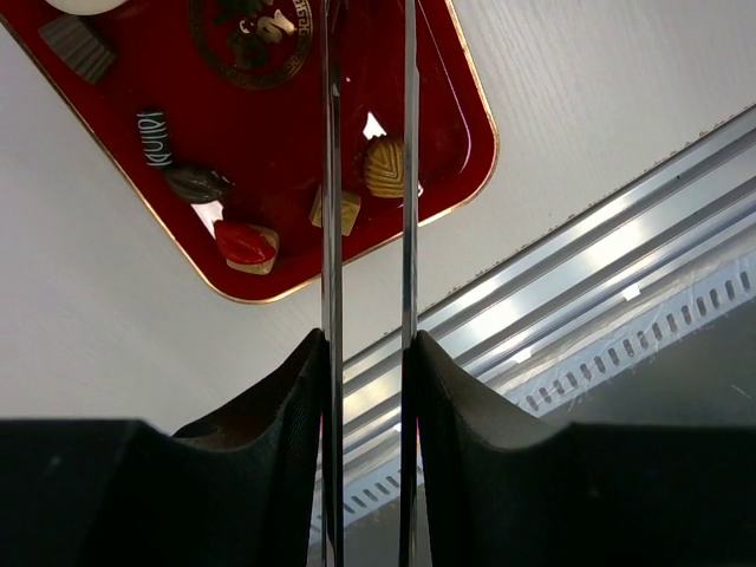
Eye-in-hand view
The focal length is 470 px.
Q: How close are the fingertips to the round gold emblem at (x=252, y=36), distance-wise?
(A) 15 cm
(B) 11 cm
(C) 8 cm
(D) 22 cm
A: A
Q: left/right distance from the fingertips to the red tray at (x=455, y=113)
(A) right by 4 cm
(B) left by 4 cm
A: A
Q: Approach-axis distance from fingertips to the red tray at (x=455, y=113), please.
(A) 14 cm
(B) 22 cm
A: A
